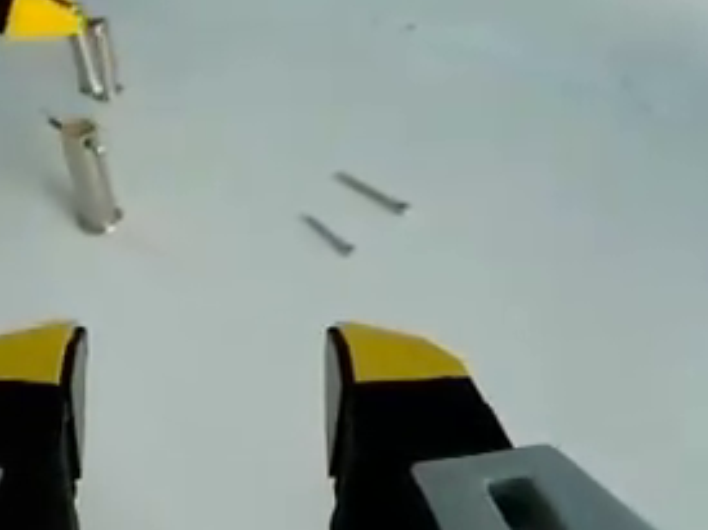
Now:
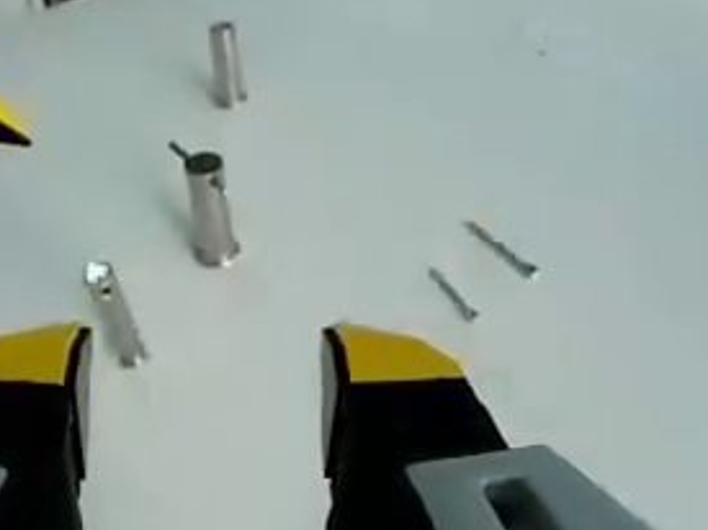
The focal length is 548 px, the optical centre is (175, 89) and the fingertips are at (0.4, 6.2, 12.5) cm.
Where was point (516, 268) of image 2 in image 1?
[387, 208]
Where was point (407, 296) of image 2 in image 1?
[284, 241]
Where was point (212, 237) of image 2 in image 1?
[95, 207]
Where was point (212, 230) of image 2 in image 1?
[94, 200]
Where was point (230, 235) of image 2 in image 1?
[112, 203]
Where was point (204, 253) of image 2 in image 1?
[88, 221]
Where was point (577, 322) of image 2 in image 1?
[457, 251]
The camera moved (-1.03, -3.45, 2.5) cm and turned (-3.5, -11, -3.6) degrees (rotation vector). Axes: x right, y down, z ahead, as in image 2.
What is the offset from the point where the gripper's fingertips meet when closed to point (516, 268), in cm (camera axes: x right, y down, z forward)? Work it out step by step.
In image 1: (387, 208)
Lens distortion: too large to triangulate
Estimated depth ≈ 23.8 cm
Right of the camera ≈ 18.0 cm
Down from the camera ≈ 9.5 cm
Offset = (right, down, depth) − fingertips = (18.0, 9.5, 23.8) − (0.4, 6.2, 12.5) = (17.6, 3.3, 11.3) cm
Between the fingers? no
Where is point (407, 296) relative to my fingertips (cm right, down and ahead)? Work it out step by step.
In image 1: (284, 241)
Lens distortion: too large to triangulate
Estimated depth ≈ 24.2 cm
Right of the camera ≈ 11.6 cm
Down from the camera ≈ 10.3 cm
Offset = (right, down, depth) − fingertips = (11.6, 10.3, 24.2) − (0.4, 6.2, 12.5) = (11.2, 4.1, 11.7) cm
Between the fingers? no
